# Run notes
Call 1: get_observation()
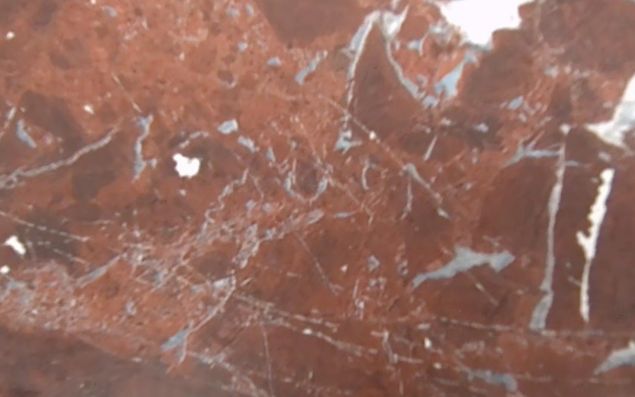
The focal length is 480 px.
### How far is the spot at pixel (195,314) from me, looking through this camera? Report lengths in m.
0.104 meters.

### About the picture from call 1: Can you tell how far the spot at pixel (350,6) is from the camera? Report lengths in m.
0.119 meters.

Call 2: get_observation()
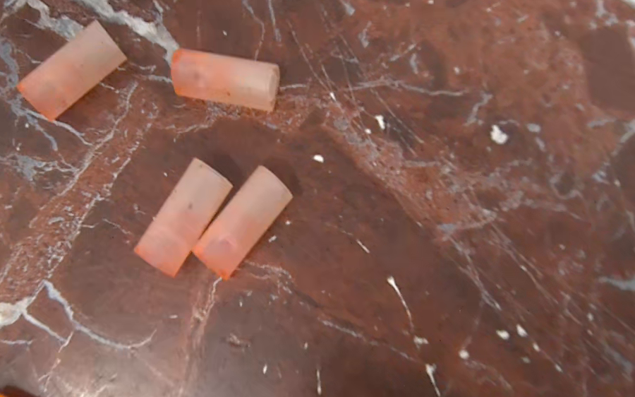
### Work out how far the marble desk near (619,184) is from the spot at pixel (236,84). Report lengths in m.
0.138 meters.

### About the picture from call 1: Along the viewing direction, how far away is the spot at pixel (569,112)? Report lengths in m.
0.110 meters.

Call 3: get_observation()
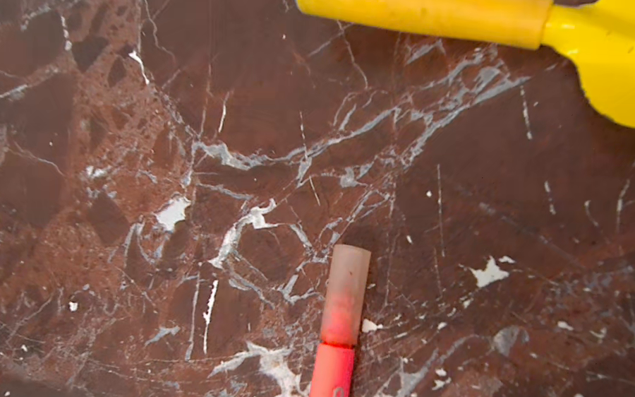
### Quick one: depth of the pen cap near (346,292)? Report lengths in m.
0.185 meters.

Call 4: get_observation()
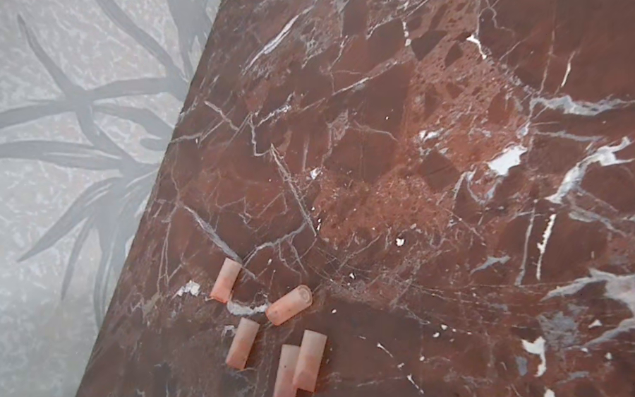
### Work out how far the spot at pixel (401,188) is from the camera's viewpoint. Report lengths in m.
0.322 meters.

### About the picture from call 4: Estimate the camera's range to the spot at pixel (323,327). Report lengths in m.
0.325 meters.

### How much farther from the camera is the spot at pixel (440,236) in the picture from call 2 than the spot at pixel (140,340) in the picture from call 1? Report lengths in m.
0.061 meters.

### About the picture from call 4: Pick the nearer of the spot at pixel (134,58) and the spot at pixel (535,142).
The spot at pixel (535,142).

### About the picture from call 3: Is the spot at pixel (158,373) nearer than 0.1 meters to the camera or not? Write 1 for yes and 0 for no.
0

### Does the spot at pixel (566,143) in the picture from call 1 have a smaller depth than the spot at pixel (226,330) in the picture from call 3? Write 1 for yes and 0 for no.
1

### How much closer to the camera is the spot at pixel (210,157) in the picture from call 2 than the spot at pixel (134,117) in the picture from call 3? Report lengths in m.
0.100 meters.

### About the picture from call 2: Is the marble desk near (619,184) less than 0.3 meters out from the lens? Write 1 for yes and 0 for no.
1

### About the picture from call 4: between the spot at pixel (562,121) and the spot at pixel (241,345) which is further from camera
The spot at pixel (241,345).

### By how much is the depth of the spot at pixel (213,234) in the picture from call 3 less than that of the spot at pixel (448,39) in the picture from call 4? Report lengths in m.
0.116 meters.

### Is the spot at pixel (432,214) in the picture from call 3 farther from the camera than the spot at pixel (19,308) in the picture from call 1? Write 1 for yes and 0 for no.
1

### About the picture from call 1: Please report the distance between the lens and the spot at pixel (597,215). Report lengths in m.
0.105 meters.

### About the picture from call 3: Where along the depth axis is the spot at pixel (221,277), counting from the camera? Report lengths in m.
0.225 meters.

